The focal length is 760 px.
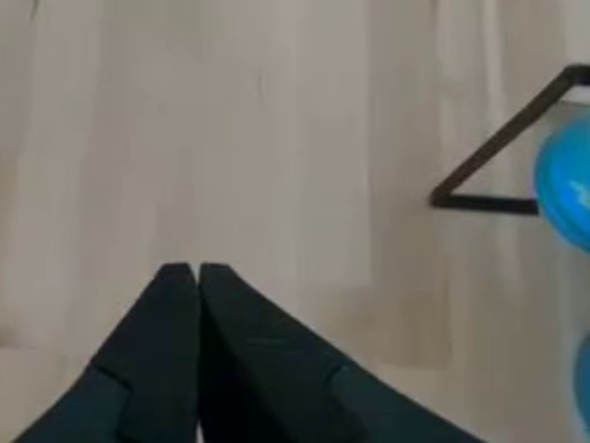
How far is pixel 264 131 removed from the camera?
52.3 cm

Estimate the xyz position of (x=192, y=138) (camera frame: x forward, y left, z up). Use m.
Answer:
(0.512, 0.070, 0.056)

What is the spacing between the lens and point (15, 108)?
0.496 meters

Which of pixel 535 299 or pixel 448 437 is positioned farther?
pixel 535 299

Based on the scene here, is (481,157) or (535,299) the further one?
(535,299)

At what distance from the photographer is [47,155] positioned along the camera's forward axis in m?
0.490

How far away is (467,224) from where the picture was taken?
1.731ft

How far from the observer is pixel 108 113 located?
507 mm

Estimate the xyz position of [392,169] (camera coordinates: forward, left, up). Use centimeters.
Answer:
(53.1, -6.2, 3.6)

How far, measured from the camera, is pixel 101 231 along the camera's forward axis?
1.583 feet

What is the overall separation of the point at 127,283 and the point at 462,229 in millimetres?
220

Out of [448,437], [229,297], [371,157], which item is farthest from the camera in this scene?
[371,157]

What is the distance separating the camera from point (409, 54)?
0.559 m

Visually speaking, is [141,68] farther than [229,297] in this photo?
Yes

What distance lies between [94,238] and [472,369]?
246mm

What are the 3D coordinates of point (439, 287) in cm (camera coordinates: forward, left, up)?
(51.2, -8.7, -4.1)

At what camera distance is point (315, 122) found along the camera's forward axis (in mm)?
531

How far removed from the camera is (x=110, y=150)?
19.66 inches

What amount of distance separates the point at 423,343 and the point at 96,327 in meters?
0.201

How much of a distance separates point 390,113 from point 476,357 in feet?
0.552

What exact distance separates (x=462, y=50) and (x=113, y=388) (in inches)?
21.03

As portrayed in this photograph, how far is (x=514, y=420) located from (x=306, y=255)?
0.506 ft

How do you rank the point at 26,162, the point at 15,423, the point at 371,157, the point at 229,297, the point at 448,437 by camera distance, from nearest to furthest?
1. the point at 448,437
2. the point at 229,297
3. the point at 15,423
4. the point at 26,162
5. the point at 371,157
